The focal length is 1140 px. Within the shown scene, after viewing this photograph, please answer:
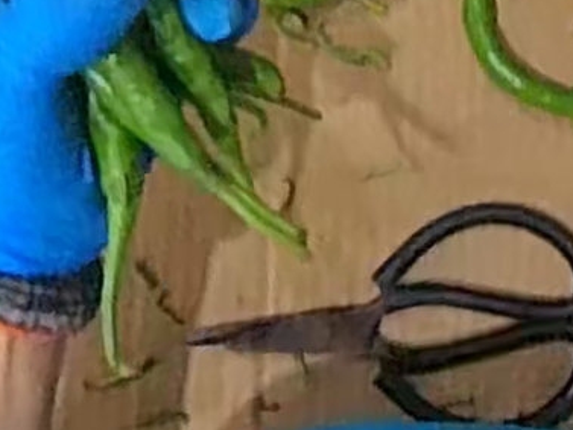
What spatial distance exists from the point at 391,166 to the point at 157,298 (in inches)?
4.46

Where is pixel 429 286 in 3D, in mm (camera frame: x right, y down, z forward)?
(61, 31, 484)

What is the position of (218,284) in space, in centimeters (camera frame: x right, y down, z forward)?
(-2.9, 3.0, 48.6)

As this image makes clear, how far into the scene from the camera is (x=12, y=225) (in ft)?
1.10

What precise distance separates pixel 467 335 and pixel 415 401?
36mm

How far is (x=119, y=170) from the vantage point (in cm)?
34.1

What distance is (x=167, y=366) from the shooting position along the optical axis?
0.49 metres

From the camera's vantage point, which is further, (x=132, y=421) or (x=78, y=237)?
(x=132, y=421)

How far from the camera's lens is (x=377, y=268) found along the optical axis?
482mm

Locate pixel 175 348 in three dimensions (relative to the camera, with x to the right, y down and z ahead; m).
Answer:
(-0.046, 0.056, 0.485)

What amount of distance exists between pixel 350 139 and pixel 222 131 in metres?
0.16

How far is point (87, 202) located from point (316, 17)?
0.17 m

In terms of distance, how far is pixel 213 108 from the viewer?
1.089ft

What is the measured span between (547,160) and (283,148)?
114 millimetres

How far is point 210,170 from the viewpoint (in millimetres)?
319

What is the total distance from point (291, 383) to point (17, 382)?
5.88 inches

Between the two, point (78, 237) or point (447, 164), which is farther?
point (447, 164)

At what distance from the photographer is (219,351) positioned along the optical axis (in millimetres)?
488

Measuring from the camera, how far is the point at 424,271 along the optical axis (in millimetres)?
484

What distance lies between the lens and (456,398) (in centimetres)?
48.3
